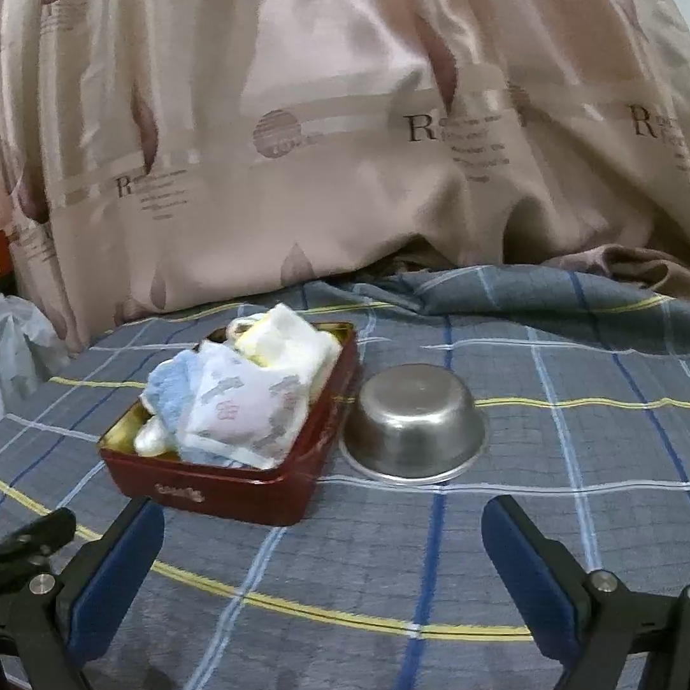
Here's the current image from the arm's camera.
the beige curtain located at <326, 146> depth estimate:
490 mm
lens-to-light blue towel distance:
290 mm
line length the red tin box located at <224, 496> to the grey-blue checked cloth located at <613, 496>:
274 mm
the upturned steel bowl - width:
112 mm
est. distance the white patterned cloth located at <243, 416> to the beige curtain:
431 mm
